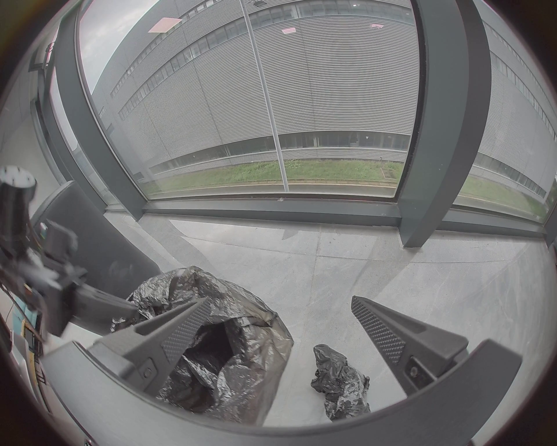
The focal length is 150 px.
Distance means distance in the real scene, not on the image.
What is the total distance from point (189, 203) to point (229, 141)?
392 millimetres

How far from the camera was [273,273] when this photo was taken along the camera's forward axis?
39.3cm

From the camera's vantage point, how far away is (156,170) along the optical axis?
0.636 m

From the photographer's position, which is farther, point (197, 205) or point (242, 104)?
point (197, 205)

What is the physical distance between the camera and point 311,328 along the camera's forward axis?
0.938 feet

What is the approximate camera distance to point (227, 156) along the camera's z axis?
497 mm

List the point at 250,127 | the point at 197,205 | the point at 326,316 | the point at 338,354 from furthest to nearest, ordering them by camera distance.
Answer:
the point at 197,205 → the point at 250,127 → the point at 326,316 → the point at 338,354

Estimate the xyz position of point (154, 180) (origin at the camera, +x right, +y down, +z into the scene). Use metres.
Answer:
(-0.718, -0.253, 0.701)

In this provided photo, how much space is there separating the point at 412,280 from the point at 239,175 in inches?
24.97

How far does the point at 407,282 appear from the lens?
0.282 m

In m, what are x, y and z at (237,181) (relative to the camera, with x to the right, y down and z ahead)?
(-0.158, -0.167, 0.569)

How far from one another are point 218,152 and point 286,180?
0.267 metres

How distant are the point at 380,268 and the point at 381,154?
310 millimetres

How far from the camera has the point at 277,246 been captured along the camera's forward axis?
0.449m

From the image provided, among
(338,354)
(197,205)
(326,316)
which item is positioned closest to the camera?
(338,354)

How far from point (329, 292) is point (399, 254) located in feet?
0.722

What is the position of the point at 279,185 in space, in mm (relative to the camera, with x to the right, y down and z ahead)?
(6, -138, 531)

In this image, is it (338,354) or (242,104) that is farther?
(242,104)

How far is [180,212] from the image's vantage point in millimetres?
680

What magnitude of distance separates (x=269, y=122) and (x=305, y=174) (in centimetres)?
19.4

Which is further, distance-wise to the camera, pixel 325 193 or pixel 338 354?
pixel 325 193

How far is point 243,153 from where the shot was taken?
0.474m

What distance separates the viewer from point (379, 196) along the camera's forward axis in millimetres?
416
